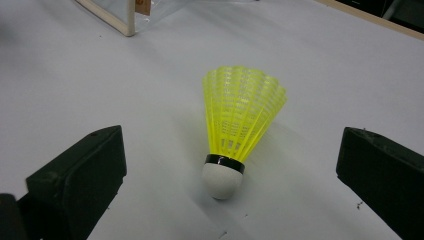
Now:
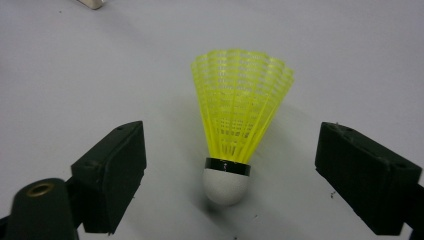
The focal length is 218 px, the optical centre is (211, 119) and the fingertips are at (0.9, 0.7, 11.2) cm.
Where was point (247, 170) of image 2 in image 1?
[242, 168]
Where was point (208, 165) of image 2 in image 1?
[208, 160]
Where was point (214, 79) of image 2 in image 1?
[220, 89]
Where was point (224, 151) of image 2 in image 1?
[223, 149]
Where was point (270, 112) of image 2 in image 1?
[264, 121]
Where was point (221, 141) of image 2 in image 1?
[221, 140]
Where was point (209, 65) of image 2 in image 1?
[217, 78]
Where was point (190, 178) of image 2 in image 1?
[189, 175]
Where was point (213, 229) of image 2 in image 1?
[205, 221]
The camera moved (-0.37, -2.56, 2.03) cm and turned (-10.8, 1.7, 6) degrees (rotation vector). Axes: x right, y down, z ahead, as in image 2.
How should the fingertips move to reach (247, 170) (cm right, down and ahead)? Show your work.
In image 1: (242, 168)
Lens distortion: small
With the camera's turn undone = (242, 168) rotated by (10.8, -1.7, -6) degrees = (237, 123)
Disparity in y = 123 - 170 = -47 px
Pixels from centre = 123 - 119 = 4 px
Depth = (focal length × move down - pixels from centre × move ahead) / disparity = (218 × (-2.56) - 4 × 2.03) / (-47) = (-558.08 - 8.12) / (-47) = -566.2 / (-47) = 12.0 cm
Right of the camera = (x - centre x) × depth / focal length = (247 - 211) × 12.0 / 218 = 2.0 cm
Down from the camera = (y - centre y) × depth / focal length = (170 - 119) × 12.0 / 218 = 2.8 cm
Offset = (right, down, depth) - fingertips = (2.0, 2.8, 12.0) - (0.9, 0.7, 11.2) = (1.1, 2.1, 0.8) cm
Would the fingertips close on that exact spot? no
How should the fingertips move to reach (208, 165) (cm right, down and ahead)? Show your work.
In image 1: (208, 160)
Lens distortion: small
With the camera's turn undone = (208, 160) rotated by (10.8, -1.7, -6) degrees = (204, 119)
Disparity in y = 119 - 165 = -46 px
Pixels from centre = 119 - 119 = 0 px
Depth = (focal length × move down - pixels from centre × move ahead) / disparity = (218 × (-2.56) - 0 × 2.03) / (-46) = (-558.08 - 0) / (-46) = -558.08 / (-46) = 12.1 cm
Right of the camera = (x - centre x) × depth / focal length = (208 - 211) × 12.1 / 218 = -0.2 cm
Down from the camera = (y - centre y) × depth / focal length = (165 - 119) × 12.1 / 218 = 2.6 cm
Offset = (right, down, depth) - fingertips = (-0.2, 2.6, 12.1) - (0.9, 0.7, 11.2) = (-1.1, 1.9, 0.9) cm
Would the fingertips close on that exact spot? no
